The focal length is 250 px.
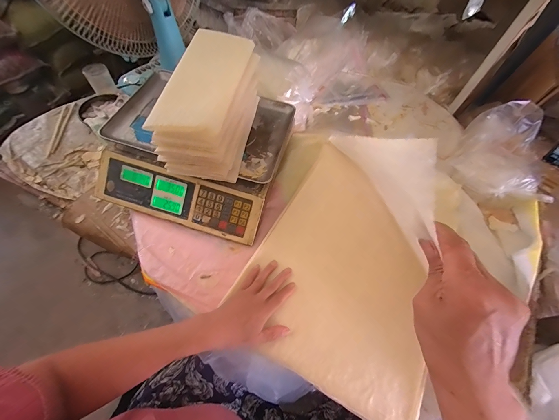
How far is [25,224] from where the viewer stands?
1.038 meters

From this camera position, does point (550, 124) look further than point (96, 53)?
No

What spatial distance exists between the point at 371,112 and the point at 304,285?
0.564 m

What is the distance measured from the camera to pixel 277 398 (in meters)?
0.438

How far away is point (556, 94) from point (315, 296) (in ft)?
2.714

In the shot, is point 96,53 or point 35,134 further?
point 96,53

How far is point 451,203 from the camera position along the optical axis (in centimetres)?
56.1

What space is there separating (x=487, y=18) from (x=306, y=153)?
972 mm

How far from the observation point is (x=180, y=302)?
1.422 feet

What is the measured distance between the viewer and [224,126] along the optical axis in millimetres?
381

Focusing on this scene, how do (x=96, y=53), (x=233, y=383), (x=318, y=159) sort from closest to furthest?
(x=233, y=383), (x=318, y=159), (x=96, y=53)

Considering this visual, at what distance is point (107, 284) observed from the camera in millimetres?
938

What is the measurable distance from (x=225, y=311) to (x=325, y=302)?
18.3 cm

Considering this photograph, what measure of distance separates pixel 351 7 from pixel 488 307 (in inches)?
38.44

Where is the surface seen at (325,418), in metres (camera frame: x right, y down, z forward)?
(0.085, 0.385, 0.455)

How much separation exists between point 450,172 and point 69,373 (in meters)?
0.807

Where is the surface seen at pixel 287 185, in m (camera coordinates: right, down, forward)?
(0.019, -0.059, 0.589)

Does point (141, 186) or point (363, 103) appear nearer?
point (141, 186)

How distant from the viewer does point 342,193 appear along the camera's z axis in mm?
567

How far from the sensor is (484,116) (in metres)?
0.661

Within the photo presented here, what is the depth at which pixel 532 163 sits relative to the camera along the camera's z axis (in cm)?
60.7

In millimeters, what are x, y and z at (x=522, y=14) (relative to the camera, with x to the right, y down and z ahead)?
(562, -451, 569)

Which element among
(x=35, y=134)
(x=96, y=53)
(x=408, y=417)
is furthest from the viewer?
(x=96, y=53)
